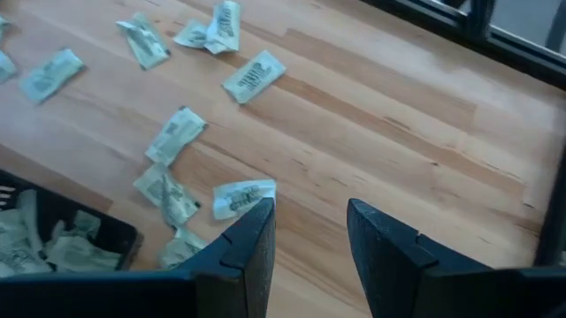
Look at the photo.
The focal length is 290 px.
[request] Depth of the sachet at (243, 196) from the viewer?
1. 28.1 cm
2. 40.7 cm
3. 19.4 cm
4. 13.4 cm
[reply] 1
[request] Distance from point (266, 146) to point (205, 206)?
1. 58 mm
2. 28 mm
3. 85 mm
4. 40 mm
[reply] 3
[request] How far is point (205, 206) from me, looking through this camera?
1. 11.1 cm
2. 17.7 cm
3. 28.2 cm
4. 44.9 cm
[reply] 3
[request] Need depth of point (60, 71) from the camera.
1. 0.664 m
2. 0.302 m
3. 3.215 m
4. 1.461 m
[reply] 2
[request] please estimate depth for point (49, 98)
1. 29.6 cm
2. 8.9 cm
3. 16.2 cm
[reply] 1
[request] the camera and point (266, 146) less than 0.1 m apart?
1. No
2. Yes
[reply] 1
